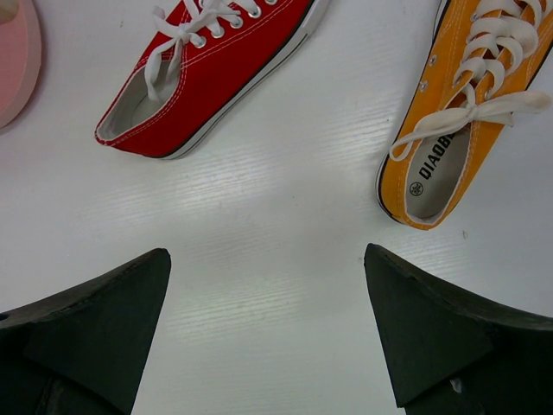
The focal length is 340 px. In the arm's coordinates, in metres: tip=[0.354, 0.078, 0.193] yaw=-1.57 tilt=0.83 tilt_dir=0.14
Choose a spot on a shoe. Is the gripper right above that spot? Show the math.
Shoe: pixel (492, 43)
Spot straight below the gripper: (302, 221)
Error right in the image ≈ 0.127 m
Error up in the image ≈ 0.116 m
Image right, in the arm's axes = (cos(yaw), sin(yaw)) = (cos(-1.57), sin(-1.57)) = (0.001, -1.000)
Image up, in the arm's axes = (-sin(yaw), cos(yaw)) = (1.000, 0.001)
Move = error right × image right + error up × image up = 0.127 × (0.001, -1.000) + 0.116 × (1.000, 0.001) = (0.116, -0.127) m
Target = tip + move = (0.354, 0.078) + (0.116, -0.127) = (0.470, -0.049) m
Distance to move = √(0.116² + (-0.127)²) = 0.172 m
Lined up (within 0.02 m)? 0.172 ≥ 0.02, so no
